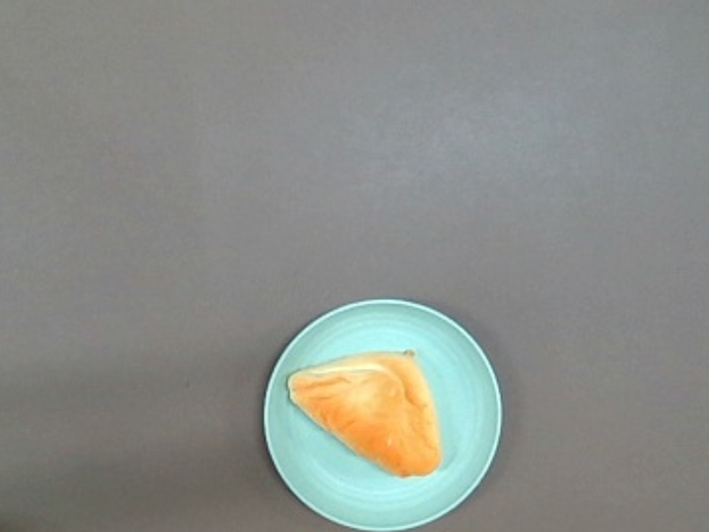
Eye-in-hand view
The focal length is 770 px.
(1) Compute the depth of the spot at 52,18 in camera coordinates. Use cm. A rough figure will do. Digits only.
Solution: 64
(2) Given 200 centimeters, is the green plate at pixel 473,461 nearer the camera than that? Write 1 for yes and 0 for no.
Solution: 1
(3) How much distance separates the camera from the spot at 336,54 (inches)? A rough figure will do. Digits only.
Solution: 25
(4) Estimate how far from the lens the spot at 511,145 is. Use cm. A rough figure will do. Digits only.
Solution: 65
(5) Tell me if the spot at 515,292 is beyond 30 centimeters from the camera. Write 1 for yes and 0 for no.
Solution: 1
